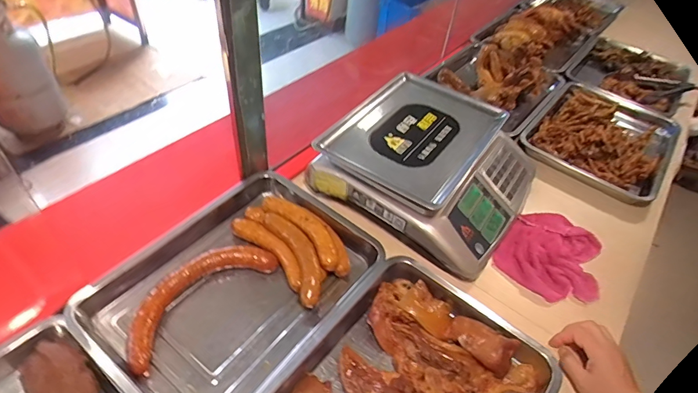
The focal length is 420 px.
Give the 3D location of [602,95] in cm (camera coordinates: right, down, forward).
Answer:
(71.6, -28.5, 117.8)

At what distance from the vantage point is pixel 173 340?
56.6 cm

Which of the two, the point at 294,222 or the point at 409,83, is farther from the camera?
the point at 409,83

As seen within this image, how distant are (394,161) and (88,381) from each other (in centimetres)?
53.3

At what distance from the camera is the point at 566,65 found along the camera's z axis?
131.2 cm

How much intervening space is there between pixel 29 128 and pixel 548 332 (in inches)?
99.30

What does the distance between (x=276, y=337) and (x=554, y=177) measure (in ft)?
2.26

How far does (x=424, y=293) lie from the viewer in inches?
24.70

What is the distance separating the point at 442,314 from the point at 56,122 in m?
2.44

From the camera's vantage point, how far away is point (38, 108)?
7.010ft

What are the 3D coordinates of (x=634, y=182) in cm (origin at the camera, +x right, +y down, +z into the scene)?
(61.3, -3.1, 89.6)

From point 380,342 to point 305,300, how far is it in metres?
0.12

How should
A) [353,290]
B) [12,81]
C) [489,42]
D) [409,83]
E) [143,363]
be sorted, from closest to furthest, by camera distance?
[143,363]
[353,290]
[409,83]
[489,42]
[12,81]

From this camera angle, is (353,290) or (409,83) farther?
(409,83)

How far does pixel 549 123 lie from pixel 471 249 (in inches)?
20.14

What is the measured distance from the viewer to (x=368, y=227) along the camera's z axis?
0.78 metres

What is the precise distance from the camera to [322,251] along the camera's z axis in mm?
634

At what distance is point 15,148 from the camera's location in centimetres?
221.6

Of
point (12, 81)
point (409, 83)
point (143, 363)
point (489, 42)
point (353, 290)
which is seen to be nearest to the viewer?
point (143, 363)

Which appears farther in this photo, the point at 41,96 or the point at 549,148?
the point at 41,96

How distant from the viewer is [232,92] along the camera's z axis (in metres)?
0.63

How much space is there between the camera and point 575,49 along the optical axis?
1.47 metres

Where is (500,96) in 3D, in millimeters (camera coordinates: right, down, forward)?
(375, -246, 1031)
